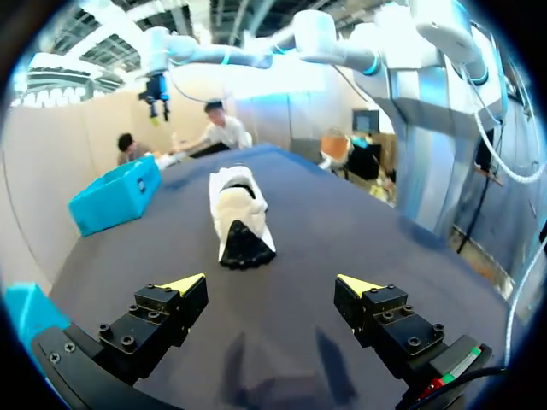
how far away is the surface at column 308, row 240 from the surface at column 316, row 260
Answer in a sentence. The actual distance between the surface at column 316, row 260 and the surface at column 308, row 240 is close to 50 mm.
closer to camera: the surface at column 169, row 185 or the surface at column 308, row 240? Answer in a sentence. Of the surface at column 169, row 185 and the surface at column 308, row 240, the lower depth value goes to the surface at column 308, row 240.
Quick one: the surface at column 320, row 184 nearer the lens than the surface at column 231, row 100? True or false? True.
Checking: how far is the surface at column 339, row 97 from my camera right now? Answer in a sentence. Relative to the camera, the surface at column 339, row 97 sits at a depth of 2173 mm.
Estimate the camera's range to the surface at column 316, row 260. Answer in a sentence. Seen from the camera, the surface at column 316, row 260 lies at a depth of 271 mm.
